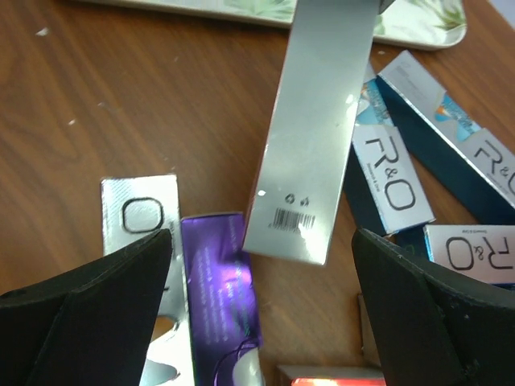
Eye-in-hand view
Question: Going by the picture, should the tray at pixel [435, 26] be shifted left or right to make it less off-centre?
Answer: Left.

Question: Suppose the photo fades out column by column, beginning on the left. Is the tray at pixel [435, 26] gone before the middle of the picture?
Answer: No.

